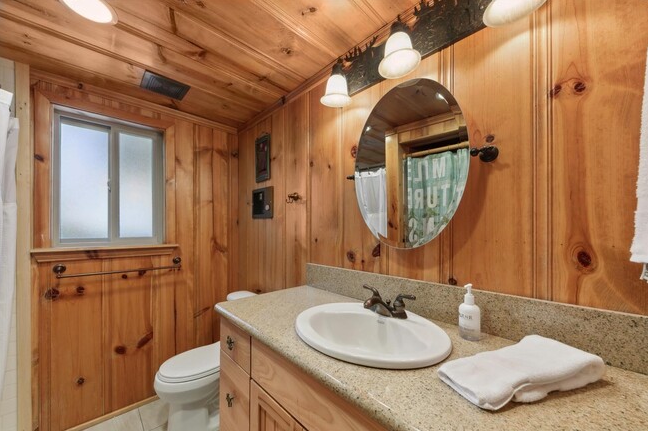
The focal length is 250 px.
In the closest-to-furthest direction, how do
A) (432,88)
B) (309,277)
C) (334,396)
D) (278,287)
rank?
(334,396) → (432,88) → (309,277) → (278,287)

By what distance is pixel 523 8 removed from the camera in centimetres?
69

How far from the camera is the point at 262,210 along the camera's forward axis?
1.94 m

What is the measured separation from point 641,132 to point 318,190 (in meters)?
1.17

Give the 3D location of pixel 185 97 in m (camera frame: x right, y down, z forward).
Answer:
(-0.95, -0.81, 1.74)

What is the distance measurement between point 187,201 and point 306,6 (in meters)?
1.57

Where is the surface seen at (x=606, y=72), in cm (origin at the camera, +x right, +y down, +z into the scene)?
(72, -37, 65)

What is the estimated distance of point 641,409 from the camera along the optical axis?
1.55 feet

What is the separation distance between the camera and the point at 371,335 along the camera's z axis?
0.96 metres

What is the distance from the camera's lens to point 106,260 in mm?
1627

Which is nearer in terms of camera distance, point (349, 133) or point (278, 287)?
point (349, 133)

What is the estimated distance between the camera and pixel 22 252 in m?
1.35

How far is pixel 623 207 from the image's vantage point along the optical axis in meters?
0.63

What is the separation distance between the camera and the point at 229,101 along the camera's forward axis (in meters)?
1.81

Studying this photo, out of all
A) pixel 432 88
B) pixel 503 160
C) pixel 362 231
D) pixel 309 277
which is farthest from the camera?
pixel 309 277

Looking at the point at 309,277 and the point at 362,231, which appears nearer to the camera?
the point at 362,231

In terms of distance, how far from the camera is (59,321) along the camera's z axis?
1.48 meters

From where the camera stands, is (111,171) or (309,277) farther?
(111,171)

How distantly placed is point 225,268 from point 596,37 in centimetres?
237

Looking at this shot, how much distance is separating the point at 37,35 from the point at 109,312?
1.52m

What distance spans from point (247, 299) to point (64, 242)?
4.42ft

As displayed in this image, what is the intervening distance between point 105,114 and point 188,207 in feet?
2.54

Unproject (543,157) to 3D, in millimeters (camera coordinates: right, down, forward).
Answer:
(637, -168, 738)
